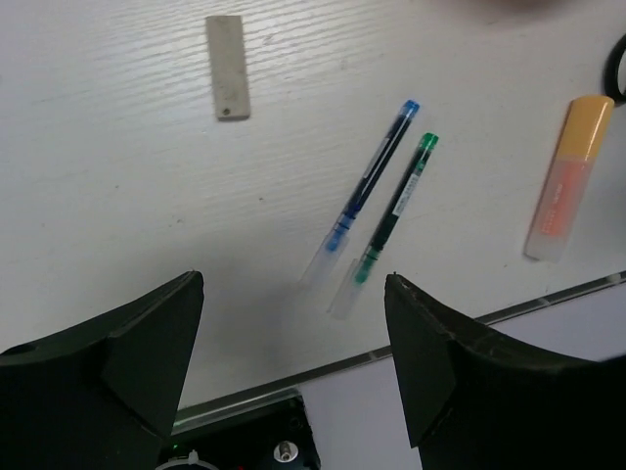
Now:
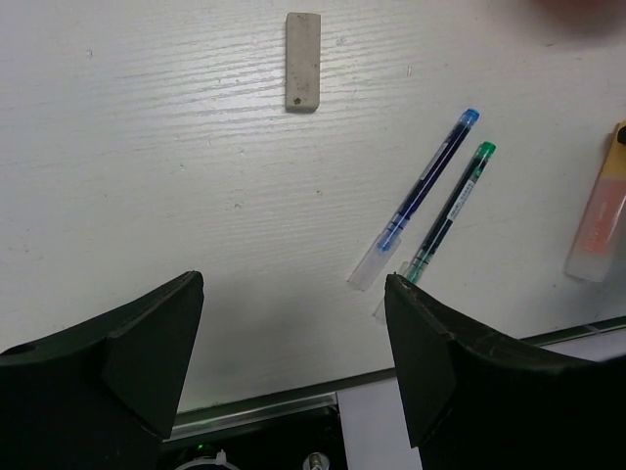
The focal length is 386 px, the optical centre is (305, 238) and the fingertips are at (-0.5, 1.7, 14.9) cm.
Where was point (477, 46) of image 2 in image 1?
[413, 32]
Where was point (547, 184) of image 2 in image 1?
[495, 169]
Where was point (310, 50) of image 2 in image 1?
[234, 56]
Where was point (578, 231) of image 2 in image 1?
[535, 215]
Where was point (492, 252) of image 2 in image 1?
[442, 240]
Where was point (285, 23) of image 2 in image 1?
[205, 26]
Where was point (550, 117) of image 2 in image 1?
[494, 99]
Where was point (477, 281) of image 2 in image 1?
[429, 270]
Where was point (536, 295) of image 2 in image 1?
[490, 276]
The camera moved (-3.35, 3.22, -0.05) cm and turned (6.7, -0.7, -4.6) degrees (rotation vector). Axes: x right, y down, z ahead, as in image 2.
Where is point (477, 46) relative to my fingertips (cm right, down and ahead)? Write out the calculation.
In image 1: (413, 32)
Lens distortion: small
Corrected for the turn = (413, 32) rotated by (-6.7, 0.7, 4.6) degrees = (426, 95)
Parallax in x = 426 - 477 = -51 px
Pixels from centre = 426 - 305 = 121 px
Depth = (focal length · move right - pixels from centre · move ahead) / parallax = (386 · (-3.35) - 121 · (-0.05)) / (-51) = (-1293.1 - (-6.05)) / (-51) = -1287.05 / (-51) = 25.2 cm
Right of the camera ≈ 11.4 cm
Down from the camera ≈ -12.8 cm
From the fingertips = (right, down, depth) - fingertips = (11.4, -12.8, 25.2) - (-0.5, 1.7, 14.9) = (11.9, -14.5, 10.3) cm
Between the fingers? no
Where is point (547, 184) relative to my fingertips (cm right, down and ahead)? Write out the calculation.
In image 1: (495, 169)
Lens distortion: small
Corrected for the turn = (495, 169) rotated by (-6.7, 0.7, 4.6) degrees = (502, 230)
Parallax in y = 230 - 184 = 46 px
Pixels from centre = 230 - 238 = -8 px
Depth = (focal length · move down - pixels from centre · move ahead) / parallax = (386 · 3.22 - (-8) · (-0.05)) / 46 = (1242.92 - 0.4) / 46 = 1242.52 / 46 = 27.0 cm
Right of the camera ≈ 17.2 cm
Down from the camera ≈ -3.8 cm
From the fingertips = (right, down, depth) - fingertips = (17.2, -3.8, 27.0) - (-0.5, 1.7, 14.9) = (17.7, -5.5, 12.1) cm
Between the fingers? no
